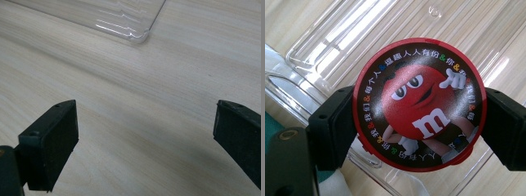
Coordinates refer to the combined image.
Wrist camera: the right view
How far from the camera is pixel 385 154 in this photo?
0.09 metres

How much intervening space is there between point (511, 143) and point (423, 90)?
0.04 metres

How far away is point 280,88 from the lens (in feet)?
0.54

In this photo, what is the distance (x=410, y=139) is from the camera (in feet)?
0.28

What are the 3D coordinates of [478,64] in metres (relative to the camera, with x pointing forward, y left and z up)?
(0.172, -0.083, 0.034)

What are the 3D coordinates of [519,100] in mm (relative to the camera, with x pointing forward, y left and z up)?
(173, -127, -3)

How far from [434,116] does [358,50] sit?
0.11m

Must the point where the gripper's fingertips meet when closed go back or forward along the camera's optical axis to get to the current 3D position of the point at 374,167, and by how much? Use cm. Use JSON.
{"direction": "forward", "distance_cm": 5.6}

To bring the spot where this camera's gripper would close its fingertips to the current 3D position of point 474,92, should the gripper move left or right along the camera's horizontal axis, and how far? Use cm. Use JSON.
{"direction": "right", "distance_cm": 2.2}

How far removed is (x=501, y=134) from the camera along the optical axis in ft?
0.26

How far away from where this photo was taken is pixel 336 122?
7.3cm

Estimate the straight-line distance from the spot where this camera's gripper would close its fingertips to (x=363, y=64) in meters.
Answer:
0.08

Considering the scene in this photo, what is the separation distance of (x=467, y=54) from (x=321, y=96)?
0.14 m

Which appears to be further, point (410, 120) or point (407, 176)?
point (407, 176)

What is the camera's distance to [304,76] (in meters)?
0.17

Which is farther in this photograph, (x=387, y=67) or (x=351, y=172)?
(x=351, y=172)

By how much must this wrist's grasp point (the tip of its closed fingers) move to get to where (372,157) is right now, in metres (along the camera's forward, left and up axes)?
(0.054, 0.037, -0.053)

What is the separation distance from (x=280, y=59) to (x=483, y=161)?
21.5 cm

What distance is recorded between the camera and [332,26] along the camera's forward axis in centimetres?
16.8

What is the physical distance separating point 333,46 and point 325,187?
0.387ft

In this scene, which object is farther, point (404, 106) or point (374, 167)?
point (374, 167)

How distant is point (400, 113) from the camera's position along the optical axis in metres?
0.09

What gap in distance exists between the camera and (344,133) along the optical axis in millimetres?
82

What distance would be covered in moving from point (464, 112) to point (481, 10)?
141 millimetres

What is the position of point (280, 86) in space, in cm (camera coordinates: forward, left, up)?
(16.4, 10.3, 1.0)
